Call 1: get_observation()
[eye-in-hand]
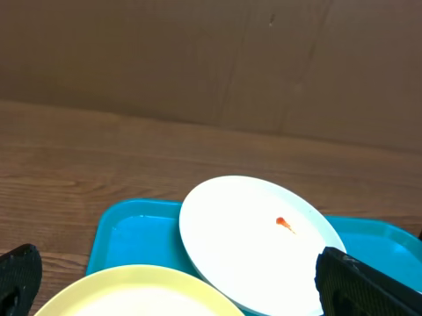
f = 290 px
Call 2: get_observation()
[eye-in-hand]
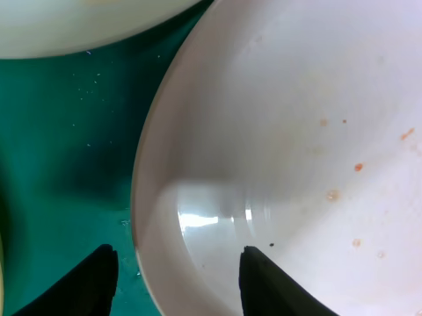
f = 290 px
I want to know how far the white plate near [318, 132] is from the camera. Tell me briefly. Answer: Roughly 10.1 centimeters from the viewpoint.
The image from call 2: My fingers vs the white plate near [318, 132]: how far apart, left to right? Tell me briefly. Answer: 5.0 centimeters right, more or less.
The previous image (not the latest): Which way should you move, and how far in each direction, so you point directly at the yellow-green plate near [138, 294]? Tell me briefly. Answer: 3.3 centimeters left and 13.2 centimeters down should do it.
